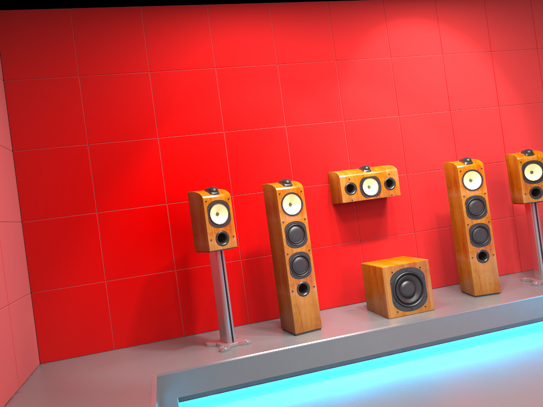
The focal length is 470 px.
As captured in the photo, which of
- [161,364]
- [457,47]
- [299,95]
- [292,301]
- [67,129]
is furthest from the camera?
[457,47]

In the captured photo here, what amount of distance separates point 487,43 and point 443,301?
7.78ft

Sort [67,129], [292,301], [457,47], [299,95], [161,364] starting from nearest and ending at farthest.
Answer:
[161,364] → [292,301] → [67,129] → [299,95] → [457,47]

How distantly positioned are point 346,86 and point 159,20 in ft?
5.10

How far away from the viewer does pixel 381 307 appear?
3335 millimetres

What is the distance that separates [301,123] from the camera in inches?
149

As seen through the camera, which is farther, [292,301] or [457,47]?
[457,47]

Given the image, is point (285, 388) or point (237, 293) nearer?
point (285, 388)

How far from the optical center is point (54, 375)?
9.74 feet

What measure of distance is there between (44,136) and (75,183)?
1.28 feet

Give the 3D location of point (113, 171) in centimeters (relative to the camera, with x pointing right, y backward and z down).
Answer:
(-116, -344, -23)

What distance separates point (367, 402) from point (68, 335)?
2.11 metres

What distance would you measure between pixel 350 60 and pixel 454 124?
1.09m

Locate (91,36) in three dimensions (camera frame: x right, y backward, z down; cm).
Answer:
(-132, -344, -122)

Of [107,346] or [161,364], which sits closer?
[161,364]

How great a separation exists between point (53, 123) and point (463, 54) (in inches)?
135

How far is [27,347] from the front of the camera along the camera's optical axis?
9.99 feet

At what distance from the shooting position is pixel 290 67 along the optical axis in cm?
379

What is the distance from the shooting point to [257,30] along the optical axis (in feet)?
12.3

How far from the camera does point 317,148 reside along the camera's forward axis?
3813mm

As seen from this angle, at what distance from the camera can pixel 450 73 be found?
4126 mm

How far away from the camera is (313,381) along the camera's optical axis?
9.72 ft

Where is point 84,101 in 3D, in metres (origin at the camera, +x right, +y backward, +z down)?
(-1.36, -3.41, -0.74)
